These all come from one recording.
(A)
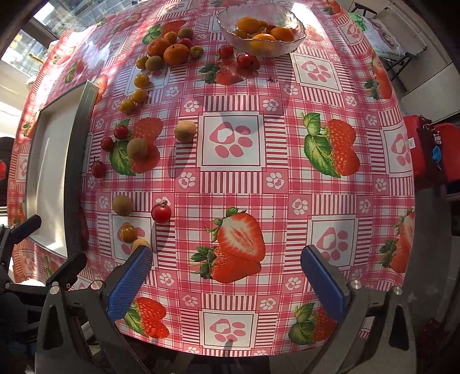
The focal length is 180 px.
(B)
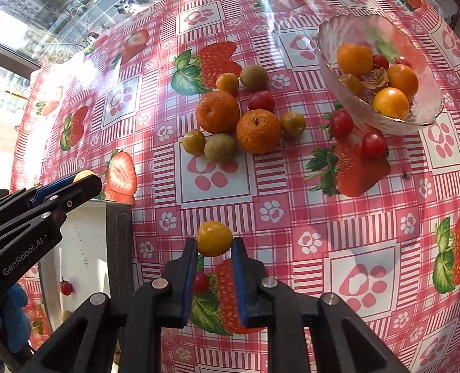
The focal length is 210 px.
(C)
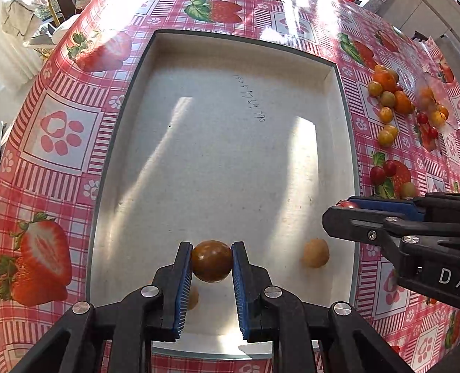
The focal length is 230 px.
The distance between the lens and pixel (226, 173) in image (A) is 0.195 m.
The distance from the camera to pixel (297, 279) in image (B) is 0.152 m.
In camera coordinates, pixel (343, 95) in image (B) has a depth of 0.133 m.
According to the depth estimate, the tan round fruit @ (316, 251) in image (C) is 0.172 m from the camera.
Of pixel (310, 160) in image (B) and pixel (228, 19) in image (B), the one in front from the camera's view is pixel (310, 160) in image (B).
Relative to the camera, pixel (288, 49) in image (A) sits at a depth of 0.162 m.
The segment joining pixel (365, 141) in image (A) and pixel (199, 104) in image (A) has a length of 0.230 m.
